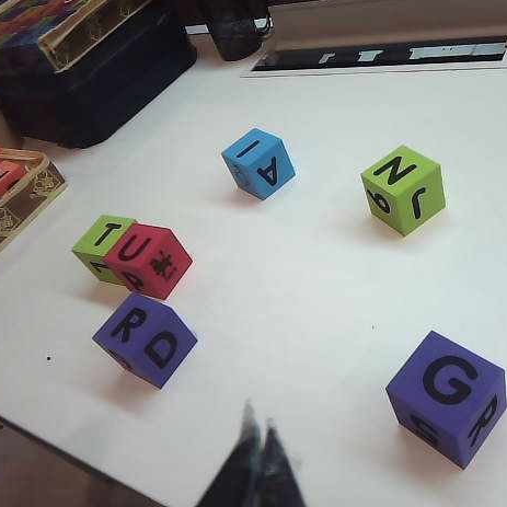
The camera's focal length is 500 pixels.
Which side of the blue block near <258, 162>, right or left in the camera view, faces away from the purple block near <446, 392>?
left
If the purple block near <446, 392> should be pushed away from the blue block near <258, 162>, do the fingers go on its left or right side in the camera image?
left
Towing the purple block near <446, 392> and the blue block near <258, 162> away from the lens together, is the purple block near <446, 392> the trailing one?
yes
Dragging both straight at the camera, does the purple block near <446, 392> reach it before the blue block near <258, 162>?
yes
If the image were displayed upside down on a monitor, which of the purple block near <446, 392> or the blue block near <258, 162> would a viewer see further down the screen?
the blue block
